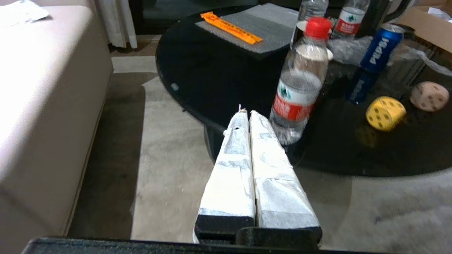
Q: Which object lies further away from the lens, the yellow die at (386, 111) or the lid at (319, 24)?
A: yellow die
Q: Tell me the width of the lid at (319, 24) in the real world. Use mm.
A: 29
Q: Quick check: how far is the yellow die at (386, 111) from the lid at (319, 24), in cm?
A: 26.9
